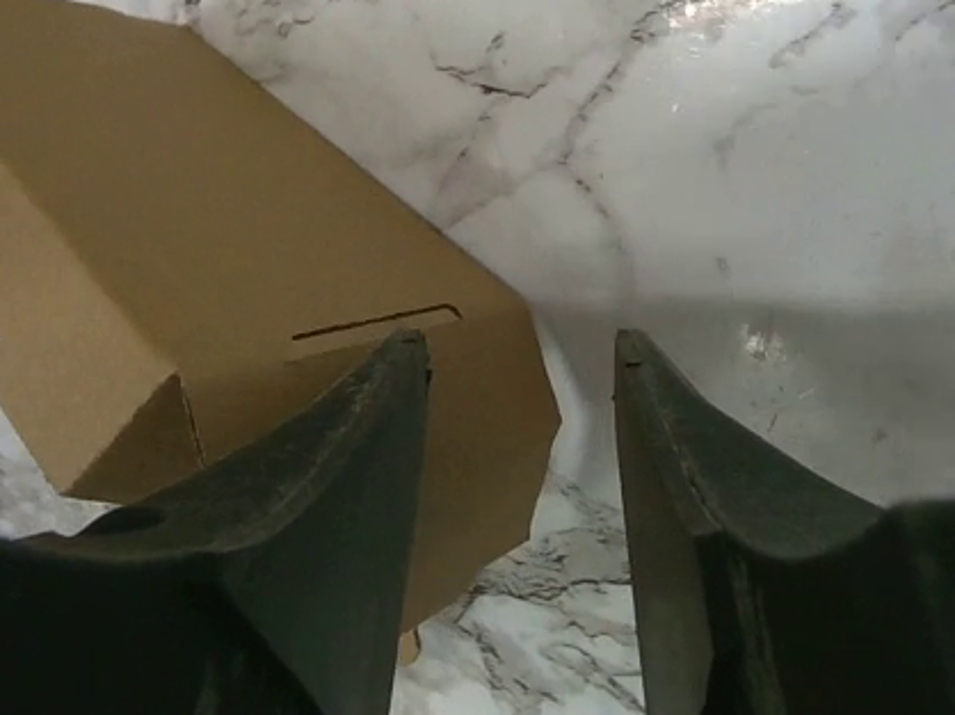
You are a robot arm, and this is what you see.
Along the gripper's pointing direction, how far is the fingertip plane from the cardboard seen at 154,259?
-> 8 millimeters
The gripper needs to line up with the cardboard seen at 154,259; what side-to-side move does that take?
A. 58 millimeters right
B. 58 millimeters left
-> B
